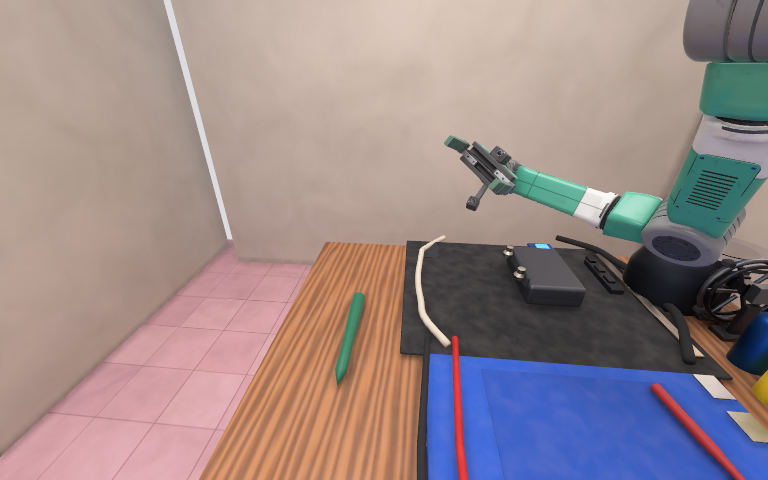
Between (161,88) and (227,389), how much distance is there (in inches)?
72.09

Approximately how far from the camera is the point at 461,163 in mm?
1980

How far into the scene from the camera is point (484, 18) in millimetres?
1615

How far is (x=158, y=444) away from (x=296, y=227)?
1.43 m

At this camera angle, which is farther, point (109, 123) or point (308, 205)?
point (308, 205)

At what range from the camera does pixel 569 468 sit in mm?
541

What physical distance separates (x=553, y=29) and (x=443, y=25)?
0.57 meters

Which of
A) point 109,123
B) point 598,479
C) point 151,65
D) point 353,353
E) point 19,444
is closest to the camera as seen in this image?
point 598,479

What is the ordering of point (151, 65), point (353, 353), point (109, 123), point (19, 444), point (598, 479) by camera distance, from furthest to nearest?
1. point (151, 65)
2. point (109, 123)
3. point (19, 444)
4. point (353, 353)
5. point (598, 479)

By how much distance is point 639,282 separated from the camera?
947mm

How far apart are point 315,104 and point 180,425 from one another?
70.21 inches

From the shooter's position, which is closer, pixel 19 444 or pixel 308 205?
pixel 19 444

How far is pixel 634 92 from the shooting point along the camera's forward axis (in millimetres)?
1709

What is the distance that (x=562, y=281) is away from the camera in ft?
2.98

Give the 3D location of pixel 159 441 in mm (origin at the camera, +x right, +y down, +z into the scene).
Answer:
(-934, 839, 1292)

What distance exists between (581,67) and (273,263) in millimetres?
2391

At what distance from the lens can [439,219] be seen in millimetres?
2179

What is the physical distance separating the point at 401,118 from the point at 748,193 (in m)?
1.69

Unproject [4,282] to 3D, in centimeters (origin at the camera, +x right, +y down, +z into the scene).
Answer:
(-149.6, 16.8, 122.4)

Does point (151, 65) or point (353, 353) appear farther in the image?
point (151, 65)

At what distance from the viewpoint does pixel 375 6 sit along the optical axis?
1.63m

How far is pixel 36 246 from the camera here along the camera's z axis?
1.32 m

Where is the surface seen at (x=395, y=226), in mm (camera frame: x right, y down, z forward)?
(83, -97, 2237)
